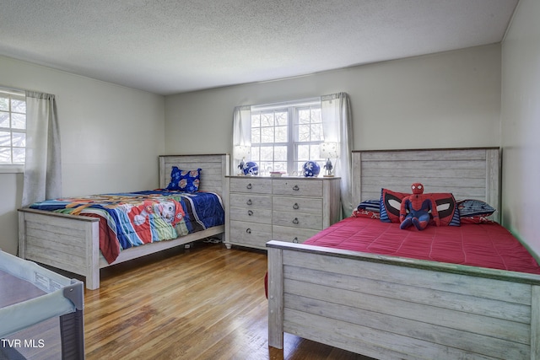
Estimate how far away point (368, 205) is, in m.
3.107
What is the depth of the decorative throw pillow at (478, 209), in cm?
271.5
